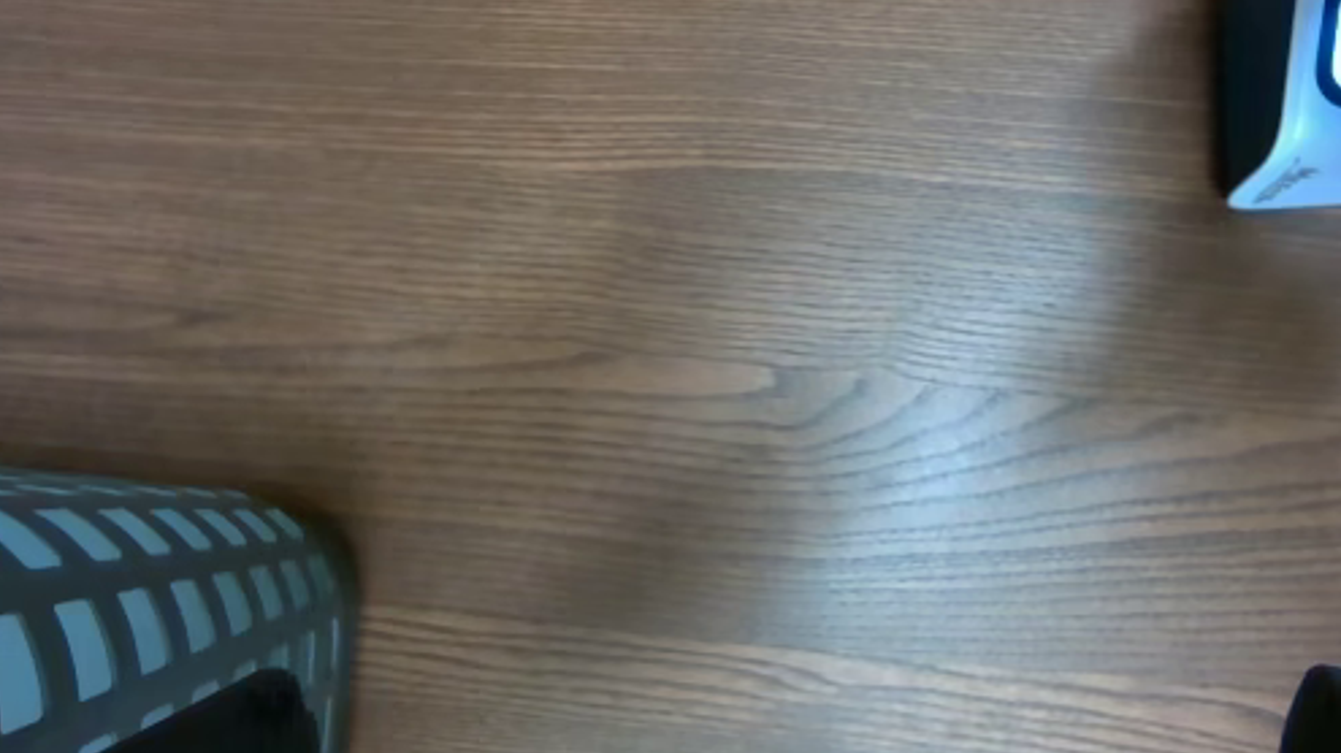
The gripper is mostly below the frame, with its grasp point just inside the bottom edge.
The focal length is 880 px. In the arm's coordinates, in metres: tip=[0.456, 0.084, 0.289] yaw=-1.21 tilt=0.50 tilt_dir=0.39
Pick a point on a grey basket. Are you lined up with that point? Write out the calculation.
Grey basket: at (85, 597)
Spot straight below the gripper: (749, 517)
Gap right in the image ≈ -0.157 m
Gap up in the image ≈ -0.007 m
Image right, in the arm's axes = (cos(yaw), sin(yaw)) = (cos(-1.21), sin(-1.21)) = (0.353, -0.936)
Image up, in the arm's axes = (-sin(yaw), cos(yaw)) = (0.936, 0.353)
Move = gap right × image right + gap up × image up = -0.157 × (0.353, -0.936) + (-0.007) × (0.936, 0.353) = (-0.062, 0.144) m
Goal = tip + move = (0.456, 0.084) + (-0.062, 0.144) = (0.394, 0.228) m
Distance to move = √((-0.062)² + 0.144²) = 0.157 m
Lined up (within 0.02 m)? 0.157 ≥ 0.02, so no
